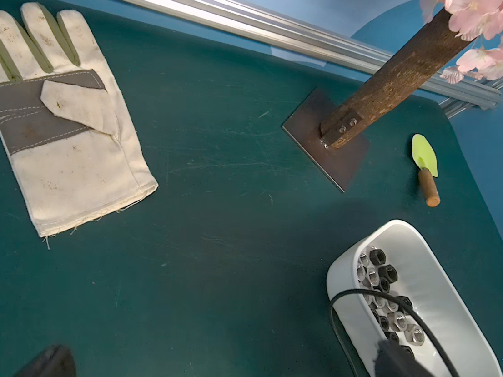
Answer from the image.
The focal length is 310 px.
### Test item: indicate whether the work glove at column 57, row 124 is located left or right of the gripper.
left

### Distance the end effector must still advance to come level with the work glove at column 57, row 124, in millimetres?
250 millimetres

